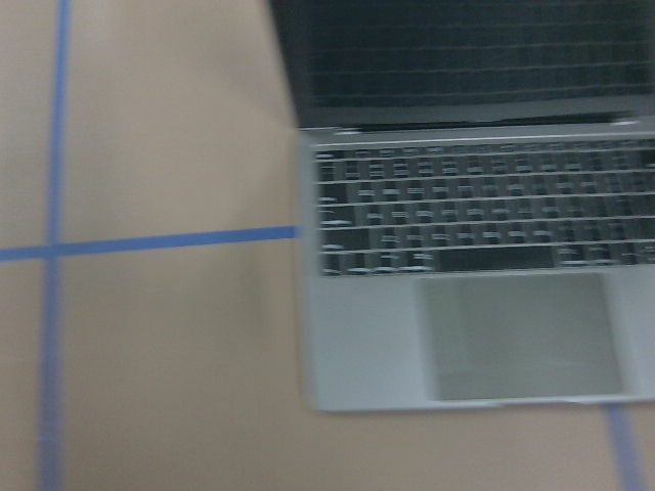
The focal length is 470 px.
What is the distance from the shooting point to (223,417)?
1.101 feet

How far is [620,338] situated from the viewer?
1.105 ft

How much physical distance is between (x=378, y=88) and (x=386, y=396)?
22.3cm

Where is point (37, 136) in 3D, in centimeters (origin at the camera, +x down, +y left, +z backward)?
(-9.1, 23.8, -38.8)

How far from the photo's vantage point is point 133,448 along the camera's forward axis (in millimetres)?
332

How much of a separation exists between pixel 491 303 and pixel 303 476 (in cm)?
18.0

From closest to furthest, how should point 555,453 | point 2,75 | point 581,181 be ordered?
point 555,453 < point 581,181 < point 2,75

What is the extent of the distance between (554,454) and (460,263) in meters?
0.145

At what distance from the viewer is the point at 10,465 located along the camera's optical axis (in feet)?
1.087

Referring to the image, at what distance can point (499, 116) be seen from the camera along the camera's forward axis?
371 millimetres

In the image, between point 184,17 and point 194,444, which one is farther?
point 184,17

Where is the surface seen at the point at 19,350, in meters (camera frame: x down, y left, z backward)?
(0.076, 0.227, -0.349)

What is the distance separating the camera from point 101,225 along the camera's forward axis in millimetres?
369

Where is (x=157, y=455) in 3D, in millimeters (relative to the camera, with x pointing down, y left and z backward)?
(145, 119, -331)

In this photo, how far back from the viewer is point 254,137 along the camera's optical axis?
384mm

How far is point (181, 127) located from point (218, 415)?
0.227 meters

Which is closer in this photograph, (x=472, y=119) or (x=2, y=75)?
(x=472, y=119)

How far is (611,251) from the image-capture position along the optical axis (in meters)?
0.349

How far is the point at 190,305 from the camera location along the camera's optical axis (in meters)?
0.354

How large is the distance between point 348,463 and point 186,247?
0.645 feet

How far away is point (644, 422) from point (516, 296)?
0.121m

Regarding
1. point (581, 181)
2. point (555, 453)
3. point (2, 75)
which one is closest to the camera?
point (555, 453)

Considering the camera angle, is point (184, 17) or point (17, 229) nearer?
point (17, 229)
